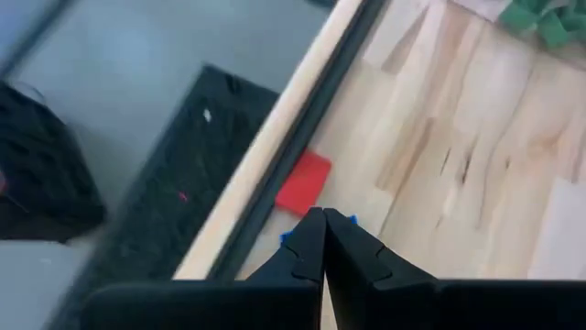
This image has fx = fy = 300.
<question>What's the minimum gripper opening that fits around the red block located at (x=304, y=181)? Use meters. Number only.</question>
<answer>0.030</answer>
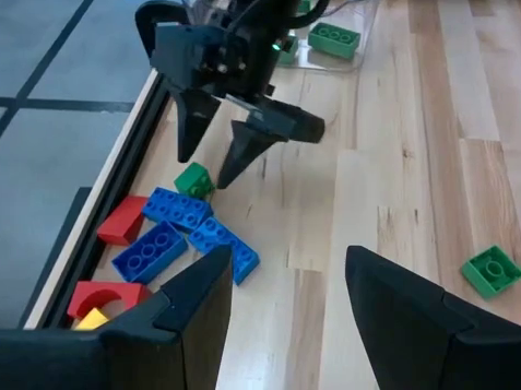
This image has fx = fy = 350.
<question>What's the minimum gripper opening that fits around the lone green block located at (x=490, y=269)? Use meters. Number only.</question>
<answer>0.039</answer>
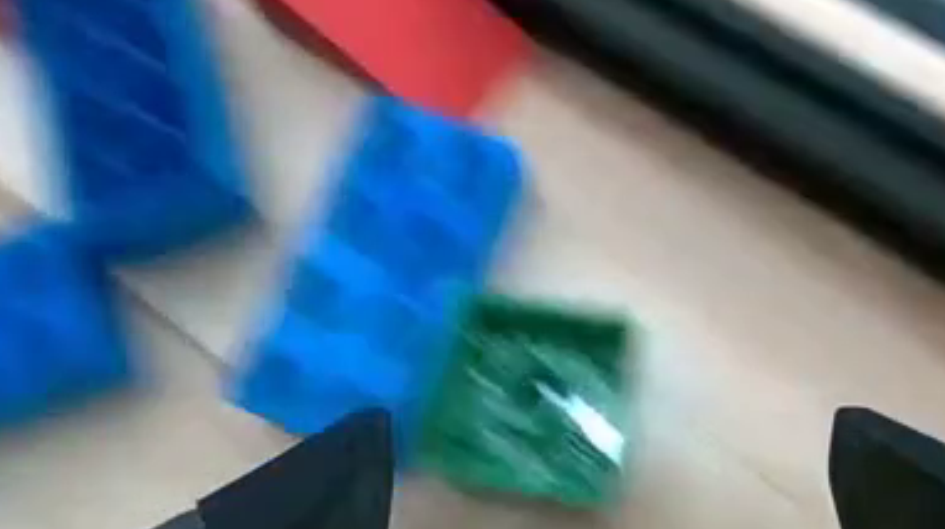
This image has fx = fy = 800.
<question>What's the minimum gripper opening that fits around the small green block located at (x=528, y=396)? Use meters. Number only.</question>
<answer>0.033</answer>
